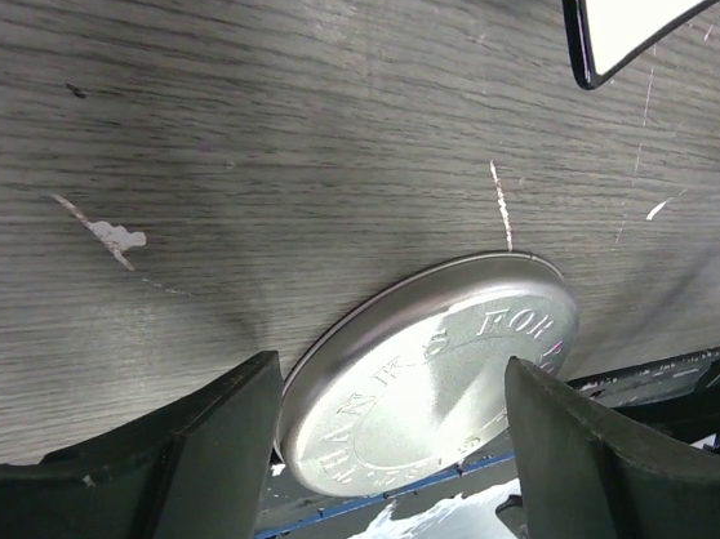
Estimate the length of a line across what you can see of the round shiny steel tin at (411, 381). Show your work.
True size ≈ 12.2 cm
Edges: (284, 461), (563, 287)
Size in pixels = √((563 − 284)² + (461 − 287)²) = 329 px
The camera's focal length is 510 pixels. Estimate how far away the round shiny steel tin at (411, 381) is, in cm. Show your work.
Depth = focal length × true size ÷ size in pixels = 510 × 12.2 ÷ 329 = 18.9 cm
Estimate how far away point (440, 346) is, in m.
0.17
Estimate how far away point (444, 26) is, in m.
0.11
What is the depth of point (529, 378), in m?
0.12
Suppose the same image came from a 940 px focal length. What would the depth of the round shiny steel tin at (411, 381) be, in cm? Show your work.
Depth = focal length × true size ÷ size in pixels = 940 × 12.2 ÷ 329 = 34.9 cm
